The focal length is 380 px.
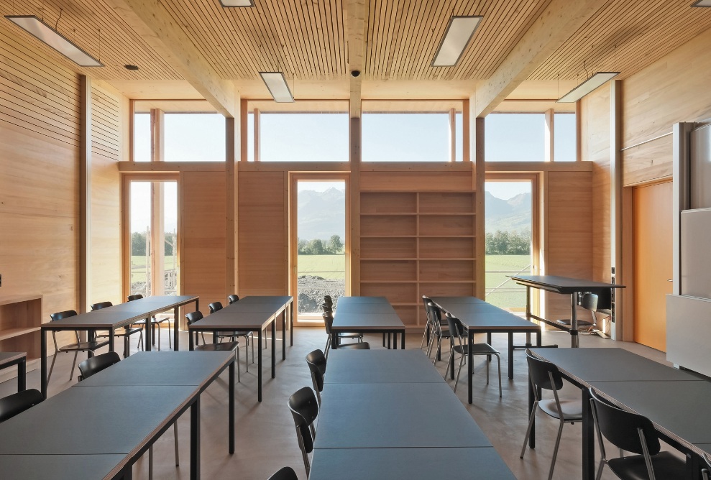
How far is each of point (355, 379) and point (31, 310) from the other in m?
5.24

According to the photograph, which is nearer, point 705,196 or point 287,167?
point 705,196

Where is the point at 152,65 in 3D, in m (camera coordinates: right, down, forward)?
(-3.29, -2.84, 6.19)

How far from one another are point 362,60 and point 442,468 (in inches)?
224

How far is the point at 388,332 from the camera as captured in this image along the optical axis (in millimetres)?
4145

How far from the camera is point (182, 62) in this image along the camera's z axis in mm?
5281

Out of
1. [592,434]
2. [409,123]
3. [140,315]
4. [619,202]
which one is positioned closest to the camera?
[592,434]

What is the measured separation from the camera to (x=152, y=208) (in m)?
7.97

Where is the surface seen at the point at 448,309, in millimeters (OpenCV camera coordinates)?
(1254, 931, 5125)

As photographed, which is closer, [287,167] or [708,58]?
[708,58]

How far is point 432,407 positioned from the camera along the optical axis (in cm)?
209

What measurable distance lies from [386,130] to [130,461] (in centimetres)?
732

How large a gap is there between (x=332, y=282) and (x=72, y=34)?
578 centimetres

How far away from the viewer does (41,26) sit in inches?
167

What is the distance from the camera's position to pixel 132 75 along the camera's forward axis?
6617 millimetres

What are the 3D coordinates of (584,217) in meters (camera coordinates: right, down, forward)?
(4.56, -0.45, 7.60)

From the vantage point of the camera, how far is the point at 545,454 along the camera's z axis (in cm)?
307

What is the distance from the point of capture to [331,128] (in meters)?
8.05

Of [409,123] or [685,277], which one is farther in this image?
[409,123]

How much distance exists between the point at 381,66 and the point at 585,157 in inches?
182

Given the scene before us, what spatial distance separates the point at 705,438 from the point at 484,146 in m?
6.36

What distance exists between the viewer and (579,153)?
785cm

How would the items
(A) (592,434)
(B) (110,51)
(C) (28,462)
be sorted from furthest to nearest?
1. (B) (110,51)
2. (A) (592,434)
3. (C) (28,462)
